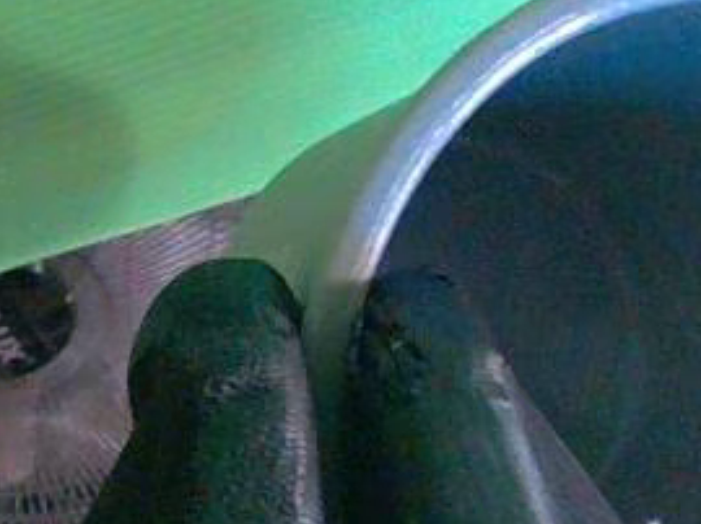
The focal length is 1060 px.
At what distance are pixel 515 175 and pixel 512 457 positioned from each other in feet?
0.36

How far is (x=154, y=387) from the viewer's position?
0.242 ft

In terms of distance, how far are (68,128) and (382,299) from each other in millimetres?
154

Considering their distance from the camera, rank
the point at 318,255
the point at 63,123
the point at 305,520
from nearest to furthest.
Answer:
the point at 305,520 < the point at 318,255 < the point at 63,123

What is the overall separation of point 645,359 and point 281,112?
0.320 ft

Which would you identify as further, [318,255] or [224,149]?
[224,149]

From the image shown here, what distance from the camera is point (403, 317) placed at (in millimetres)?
81

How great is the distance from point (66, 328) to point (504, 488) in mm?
579

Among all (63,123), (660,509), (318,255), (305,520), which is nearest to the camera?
(305,520)

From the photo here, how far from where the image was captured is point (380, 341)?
8.0 cm

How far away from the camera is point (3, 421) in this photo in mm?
643

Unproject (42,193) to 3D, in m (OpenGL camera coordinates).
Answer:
(-0.070, 0.015, -0.234)

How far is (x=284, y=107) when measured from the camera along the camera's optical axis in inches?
9.15

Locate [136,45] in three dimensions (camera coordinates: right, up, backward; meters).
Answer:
(-0.043, 0.044, -0.209)

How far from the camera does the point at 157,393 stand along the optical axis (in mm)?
73

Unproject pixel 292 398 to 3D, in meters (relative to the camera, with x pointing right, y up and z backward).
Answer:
(-0.004, -0.009, -0.072)

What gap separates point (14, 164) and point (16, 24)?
3.9cm

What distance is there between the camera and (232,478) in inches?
2.53

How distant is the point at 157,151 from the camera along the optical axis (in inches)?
9.17

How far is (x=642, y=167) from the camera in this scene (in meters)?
0.16

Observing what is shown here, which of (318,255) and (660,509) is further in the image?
(660,509)
